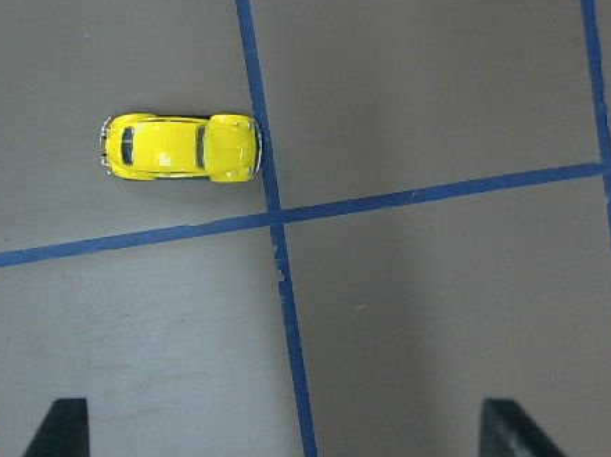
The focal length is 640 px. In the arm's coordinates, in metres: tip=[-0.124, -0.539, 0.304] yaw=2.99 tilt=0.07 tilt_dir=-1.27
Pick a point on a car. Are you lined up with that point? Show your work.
Car: pixel (144, 146)
Where the gripper would land: (260, 244)
Error right in the picture ≈ -0.078 m
Error up in the picture ≈ 0.072 m
Picture right, in the arm's axes = (cos(yaw), sin(yaw)) = (cos(2.99), sin(2.99)) = (-0.989, 0.151)
Picture up, in the arm's axes = (-sin(yaw), cos(yaw)) = (-0.151, -0.989)
Move = error right × picture right + error up × picture up = -0.078 × (-0.989, 0.151) + 0.072 × (-0.151, -0.989) = (0.066, -0.083) m
Goal = tip + move = (-0.124, -0.539) + (0.066, -0.083) = (-0.058, -0.622) m
Length of the move = √(0.066² + (-0.083)²) = 0.106 m
Lined up (within 0.02 m)? 0.106 ≥ 0.02, so no
